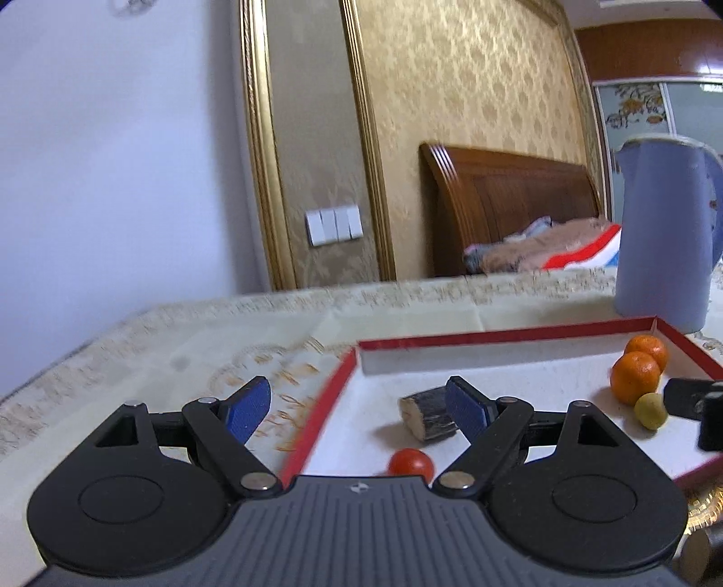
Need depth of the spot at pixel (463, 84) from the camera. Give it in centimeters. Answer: 127.2 cm
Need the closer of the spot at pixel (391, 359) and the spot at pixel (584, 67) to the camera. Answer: the spot at pixel (391, 359)
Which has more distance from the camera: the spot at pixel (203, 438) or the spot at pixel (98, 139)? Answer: the spot at pixel (98, 139)
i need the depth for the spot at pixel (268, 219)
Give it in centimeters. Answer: 86.0 cm
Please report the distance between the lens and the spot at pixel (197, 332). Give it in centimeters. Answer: 50.0 cm
